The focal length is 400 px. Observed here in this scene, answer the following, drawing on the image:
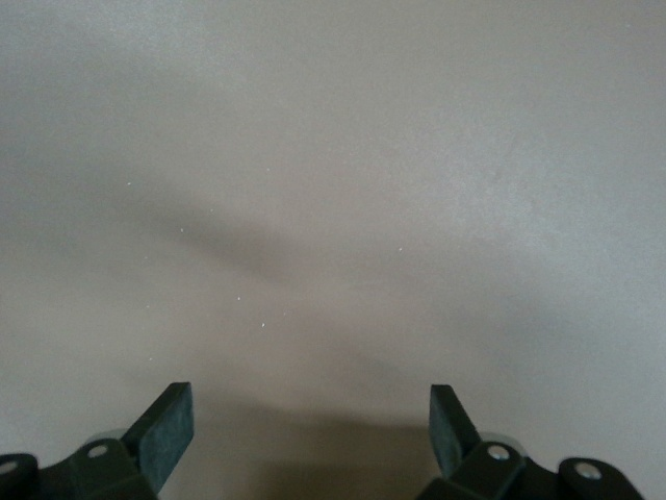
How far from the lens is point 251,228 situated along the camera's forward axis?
10.49 inches

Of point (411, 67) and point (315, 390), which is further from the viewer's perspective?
point (315, 390)

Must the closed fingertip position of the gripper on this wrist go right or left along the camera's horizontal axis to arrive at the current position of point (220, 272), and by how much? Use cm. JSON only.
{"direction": "left", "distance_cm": 6.8}

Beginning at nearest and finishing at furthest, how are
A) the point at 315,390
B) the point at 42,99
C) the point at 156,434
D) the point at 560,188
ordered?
the point at 156,434 < the point at 42,99 < the point at 560,188 < the point at 315,390

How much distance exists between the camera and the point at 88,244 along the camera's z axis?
0.262 metres

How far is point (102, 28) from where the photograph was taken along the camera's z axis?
9.01 inches

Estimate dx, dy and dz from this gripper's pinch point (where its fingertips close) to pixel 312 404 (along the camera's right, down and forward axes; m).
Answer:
(-0.008, 0.052, 0.143)

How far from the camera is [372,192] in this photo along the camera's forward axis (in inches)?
10.44

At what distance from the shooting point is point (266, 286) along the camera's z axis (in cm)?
27.8

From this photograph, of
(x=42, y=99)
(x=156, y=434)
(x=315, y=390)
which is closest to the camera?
(x=156, y=434)

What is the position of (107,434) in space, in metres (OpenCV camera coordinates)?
(-0.172, 0.136, 0.301)

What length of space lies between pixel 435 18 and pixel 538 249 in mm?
167

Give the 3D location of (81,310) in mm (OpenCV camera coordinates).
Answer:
(-175, 39, 275)

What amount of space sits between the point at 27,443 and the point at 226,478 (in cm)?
15.0

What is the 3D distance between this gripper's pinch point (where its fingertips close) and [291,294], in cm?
12.3

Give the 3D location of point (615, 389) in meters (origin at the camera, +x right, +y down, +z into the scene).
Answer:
(0.226, 0.109, 0.323)

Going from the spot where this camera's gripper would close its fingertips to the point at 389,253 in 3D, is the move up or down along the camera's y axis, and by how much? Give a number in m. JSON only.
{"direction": "up", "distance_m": 0.063}

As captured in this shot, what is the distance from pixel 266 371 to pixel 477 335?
0.158 m

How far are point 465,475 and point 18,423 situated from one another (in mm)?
340

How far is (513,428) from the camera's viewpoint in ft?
1.070

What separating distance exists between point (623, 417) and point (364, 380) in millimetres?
222

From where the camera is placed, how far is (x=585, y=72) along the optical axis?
25.3 centimetres

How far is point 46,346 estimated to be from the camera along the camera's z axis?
0.280m

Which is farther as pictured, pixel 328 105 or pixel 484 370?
pixel 484 370

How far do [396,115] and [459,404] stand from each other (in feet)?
0.596

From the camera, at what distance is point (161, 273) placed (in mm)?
271

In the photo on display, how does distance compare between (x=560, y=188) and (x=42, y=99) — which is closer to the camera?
(x=42, y=99)
